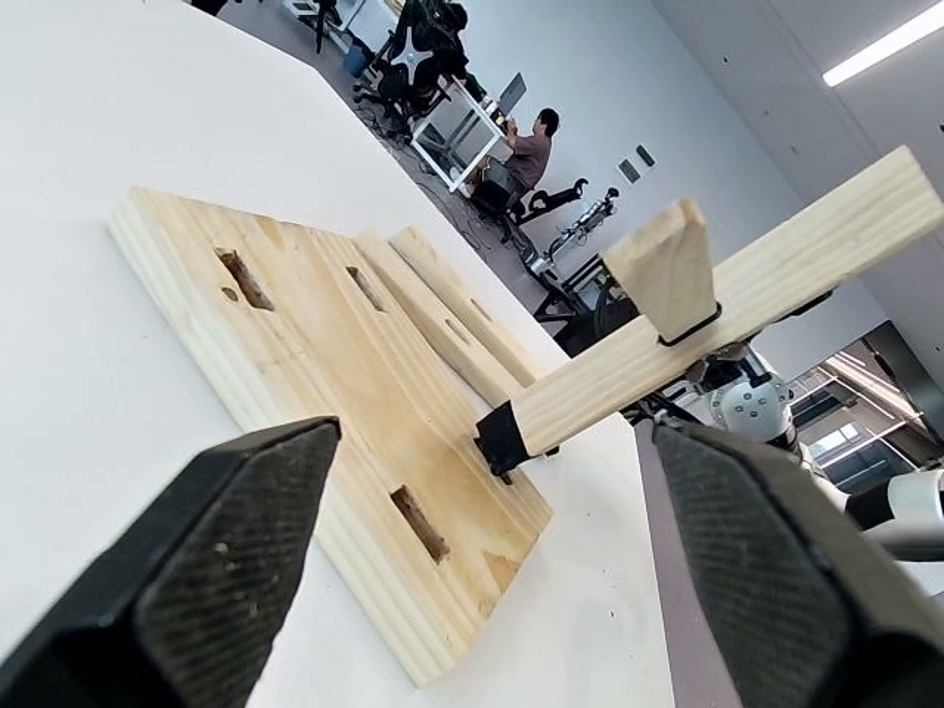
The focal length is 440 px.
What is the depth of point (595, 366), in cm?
24.9
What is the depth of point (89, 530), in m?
0.13
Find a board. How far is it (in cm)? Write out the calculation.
Position in the image: (297, 332)
Opposite edges: (210, 204), (491, 610)
Size in pixels = sqrt((491 - 210)**2 + (610 - 204)**2) = 494 px
True size ~ 23.7 cm
Depth = focal length * true size / size in pixels = 440 * 23.7 / 494 = 21.1 cm
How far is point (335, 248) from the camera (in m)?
0.29
